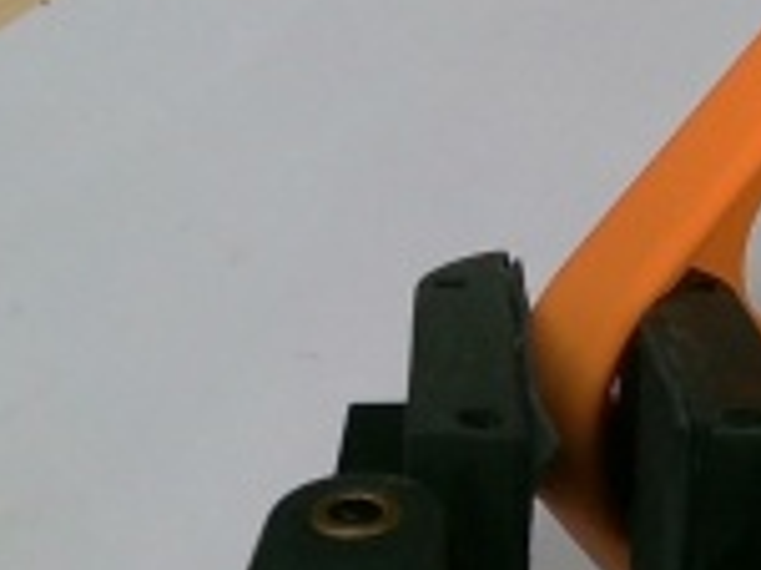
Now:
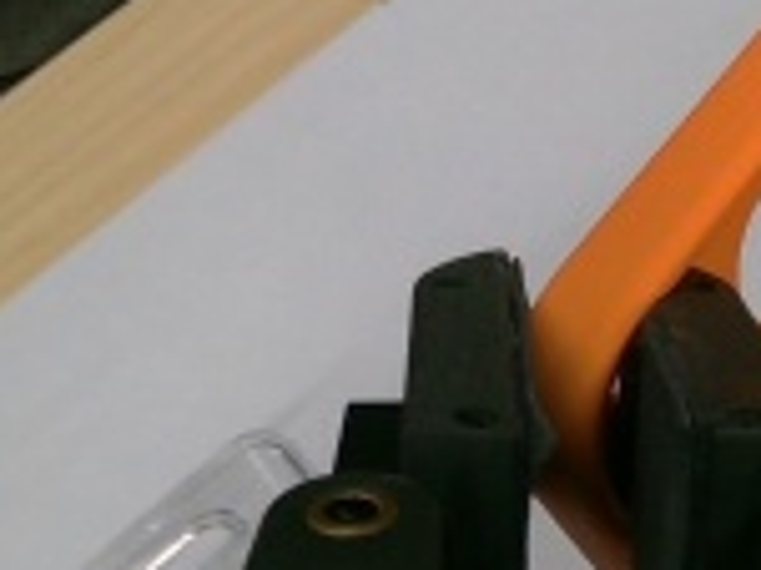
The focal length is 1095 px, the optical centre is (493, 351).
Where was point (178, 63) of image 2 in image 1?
out of view
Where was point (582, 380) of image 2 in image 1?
moved
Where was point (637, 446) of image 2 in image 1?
on the gripper
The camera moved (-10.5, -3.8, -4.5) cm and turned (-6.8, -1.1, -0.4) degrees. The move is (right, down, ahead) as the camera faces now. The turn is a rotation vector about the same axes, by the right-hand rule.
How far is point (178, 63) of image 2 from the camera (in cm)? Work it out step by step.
Match in image 1: out of view, so can't triangulate
Estimated depth ≈ 43.5 cm
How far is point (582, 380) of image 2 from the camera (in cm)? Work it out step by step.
Match in image 1: it moved, so can't triangulate
Estimated depth ≈ 10.0 cm
